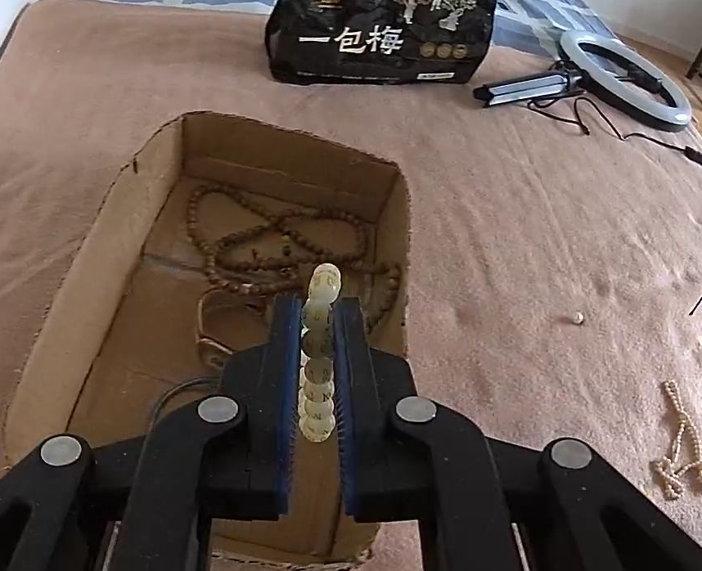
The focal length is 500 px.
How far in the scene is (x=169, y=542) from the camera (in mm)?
57

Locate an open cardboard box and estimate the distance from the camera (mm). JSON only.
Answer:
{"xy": [81, 272], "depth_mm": 244}

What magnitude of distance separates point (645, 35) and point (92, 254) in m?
2.344

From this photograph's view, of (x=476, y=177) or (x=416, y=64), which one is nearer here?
(x=476, y=177)

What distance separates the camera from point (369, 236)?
0.371 metres

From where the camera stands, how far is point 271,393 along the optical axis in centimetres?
9.1

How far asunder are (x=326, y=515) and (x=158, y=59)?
43.6 centimetres

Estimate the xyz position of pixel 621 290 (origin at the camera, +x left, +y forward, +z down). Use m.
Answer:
(-0.243, 0.411, 0.015)

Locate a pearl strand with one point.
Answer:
[679,444]

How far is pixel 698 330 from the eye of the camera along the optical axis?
40.4cm

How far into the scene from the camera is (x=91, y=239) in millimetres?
251

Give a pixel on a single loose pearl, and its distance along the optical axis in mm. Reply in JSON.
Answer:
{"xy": [576, 319], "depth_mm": 375}

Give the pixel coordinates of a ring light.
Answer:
(621, 79)

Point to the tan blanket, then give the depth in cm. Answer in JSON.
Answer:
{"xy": [515, 222], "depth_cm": 42.7}

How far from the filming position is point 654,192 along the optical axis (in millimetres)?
517

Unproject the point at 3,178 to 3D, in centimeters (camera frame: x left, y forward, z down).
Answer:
(26.9, 31.9, -7.1)

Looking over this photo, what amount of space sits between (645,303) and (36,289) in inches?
19.15

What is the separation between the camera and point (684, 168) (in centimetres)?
57.3

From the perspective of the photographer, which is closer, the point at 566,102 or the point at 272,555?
the point at 272,555

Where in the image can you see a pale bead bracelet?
[318, 346]

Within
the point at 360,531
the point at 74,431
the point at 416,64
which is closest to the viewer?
the point at 360,531

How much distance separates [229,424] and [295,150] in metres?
0.285

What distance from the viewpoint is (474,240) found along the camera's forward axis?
1.323 ft
